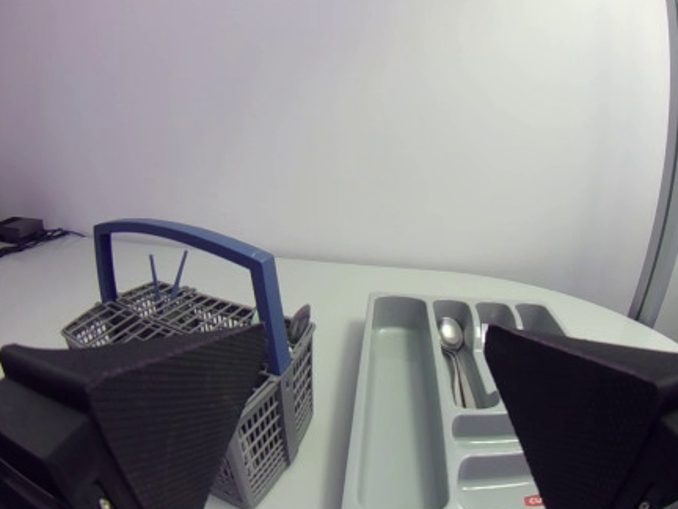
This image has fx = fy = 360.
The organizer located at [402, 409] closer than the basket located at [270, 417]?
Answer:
no
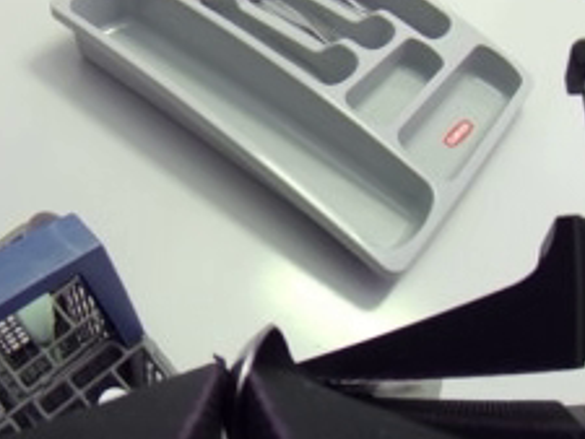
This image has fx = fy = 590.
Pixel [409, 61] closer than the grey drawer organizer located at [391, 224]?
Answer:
no
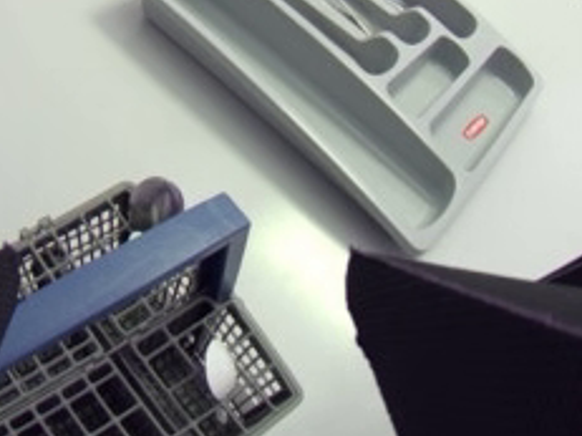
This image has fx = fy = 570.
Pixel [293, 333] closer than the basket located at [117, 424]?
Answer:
no
